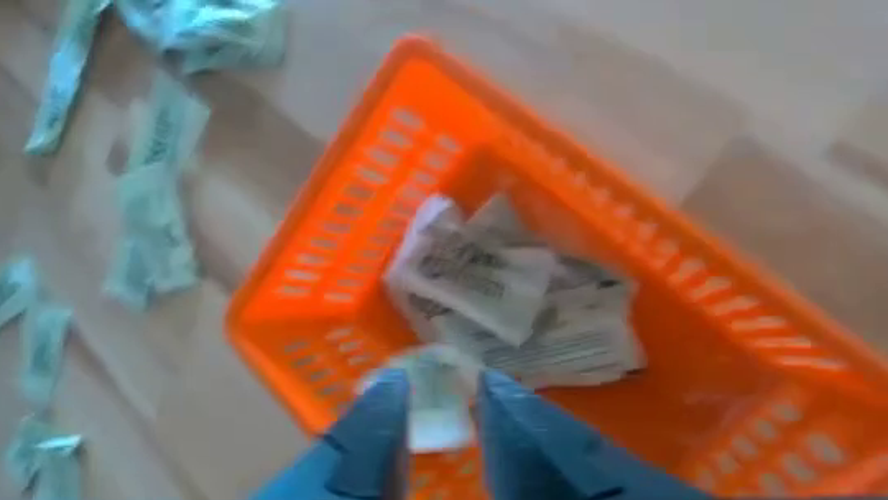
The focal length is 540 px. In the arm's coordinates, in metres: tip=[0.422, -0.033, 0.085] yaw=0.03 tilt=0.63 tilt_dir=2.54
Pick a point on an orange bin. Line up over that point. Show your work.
Orange bin: at (768, 410)
Where the gripper would land: (548, 355)
Gap right in the picture ≈ 0.060 m
Gap up in the picture ≈ -0.013 m
Picture right, in the arm's axes = (cos(yaw), sin(yaw)) = (cos(0.03), sin(0.03)) = (1.000, 0.030)
Picture up, in the arm's axes = (-sin(yaw), cos(yaw)) = (-0.030, 1.000)
Move = gap right × picture right + gap up × picture up = 0.060 × (1.000, 0.030) + (-0.013) × (-0.030, 1.000) = (0.060, -0.011) m
New position = tip + move = (0.422, -0.033) + (0.060, -0.011) = (0.482, -0.044) m
Length of the move = √(0.060² + (-0.011)²) = 0.061 m
Lined up to begin with (within 0.02 m)? 0.061 ≥ 0.02, so no
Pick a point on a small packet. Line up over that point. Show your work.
Small packet: at (7, 290)
Where the gripper would land: (548, 355)
Gap right in the picture ≈ -0.344 m
Gap up in the picture ≈ 0.023 m
Picture right, in the arm's axes = (cos(yaw), sin(yaw)) = (cos(0.03), sin(0.03)) = (1.000, 0.030)
Picture up, in the arm's axes = (-sin(yaw), cos(yaw)) = (-0.030, 1.000)
Move = gap right × picture right + gap up × picture up = -0.344 × (1.000, 0.030) + 0.023 × (-0.030, 1.000) = (-0.345, 0.013) m
New position = tip + move = (0.422, -0.033) + (-0.345, 0.013) = (0.077, -0.020) m
Length of the move = √((-0.345)² + 0.013²) = 0.345 m
Lined up to begin with (within 0.02 m)? 0.345 ≥ 0.02, so no
